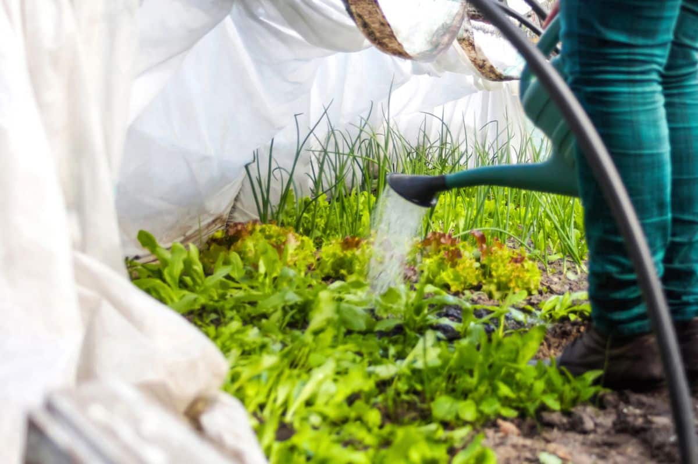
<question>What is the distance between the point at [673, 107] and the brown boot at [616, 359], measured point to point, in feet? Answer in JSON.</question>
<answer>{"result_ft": 1.6}</answer>
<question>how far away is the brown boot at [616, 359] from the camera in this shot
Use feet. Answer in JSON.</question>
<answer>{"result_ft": 5.7}</answer>
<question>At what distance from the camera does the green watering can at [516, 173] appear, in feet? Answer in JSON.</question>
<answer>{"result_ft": 6.2}</answer>
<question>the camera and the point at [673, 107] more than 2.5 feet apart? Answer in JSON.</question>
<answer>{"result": true}</answer>
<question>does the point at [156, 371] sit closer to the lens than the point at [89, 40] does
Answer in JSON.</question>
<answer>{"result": true}</answer>
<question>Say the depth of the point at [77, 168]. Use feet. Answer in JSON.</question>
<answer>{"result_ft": 5.3}</answer>
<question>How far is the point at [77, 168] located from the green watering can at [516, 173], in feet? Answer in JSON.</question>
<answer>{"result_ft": 2.8}</answer>
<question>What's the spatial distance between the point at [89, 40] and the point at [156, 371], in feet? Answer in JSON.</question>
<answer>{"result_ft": 2.2}</answer>
